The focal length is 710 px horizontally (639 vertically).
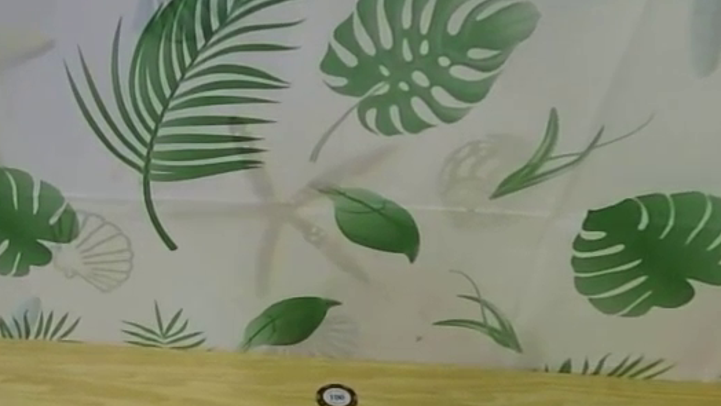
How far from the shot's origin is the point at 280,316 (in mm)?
723

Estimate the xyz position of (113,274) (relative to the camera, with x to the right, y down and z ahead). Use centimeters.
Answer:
(-24.5, 7.8, 68.6)

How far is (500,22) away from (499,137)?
103mm

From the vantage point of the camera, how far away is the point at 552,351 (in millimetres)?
757

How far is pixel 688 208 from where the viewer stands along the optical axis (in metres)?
0.668

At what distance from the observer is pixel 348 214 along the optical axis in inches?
26.14

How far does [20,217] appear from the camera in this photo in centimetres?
63.8

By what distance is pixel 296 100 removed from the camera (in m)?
0.595

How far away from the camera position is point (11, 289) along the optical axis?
2.265ft

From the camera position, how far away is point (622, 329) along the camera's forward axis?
747 millimetres

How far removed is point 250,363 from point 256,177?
0.228 meters

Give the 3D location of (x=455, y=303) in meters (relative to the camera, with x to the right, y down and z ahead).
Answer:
(0.088, 0.108, 0.723)

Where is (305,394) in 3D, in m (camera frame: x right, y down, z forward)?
(-0.051, 0.209, 0.698)

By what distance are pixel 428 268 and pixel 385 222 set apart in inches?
2.85

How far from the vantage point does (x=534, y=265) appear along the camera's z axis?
700 mm
